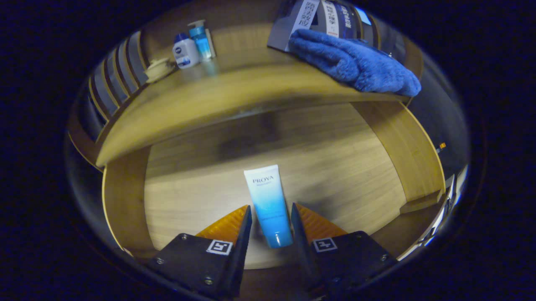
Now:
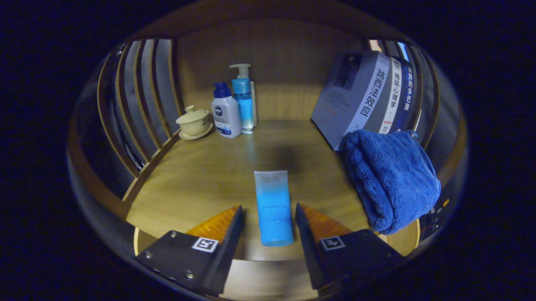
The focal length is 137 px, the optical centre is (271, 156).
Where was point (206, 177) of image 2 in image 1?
[166, 90]
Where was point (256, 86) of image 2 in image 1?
[211, 31]
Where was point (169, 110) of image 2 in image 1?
[137, 69]
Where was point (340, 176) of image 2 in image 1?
[291, 62]
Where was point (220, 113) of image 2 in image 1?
[179, 51]
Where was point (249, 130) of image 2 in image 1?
[208, 58]
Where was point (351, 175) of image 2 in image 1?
[302, 59]
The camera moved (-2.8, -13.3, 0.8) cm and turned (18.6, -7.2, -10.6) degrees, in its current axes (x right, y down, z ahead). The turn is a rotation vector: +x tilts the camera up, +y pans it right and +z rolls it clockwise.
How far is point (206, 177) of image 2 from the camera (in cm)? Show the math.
In image 1: (166, 90)
Lens distortion: too large to triangulate
Depth by eye: about 19.5 cm
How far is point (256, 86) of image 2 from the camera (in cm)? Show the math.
In image 1: (211, 31)
Lens distortion: too large to triangulate
Depth by eye: about 29.1 cm
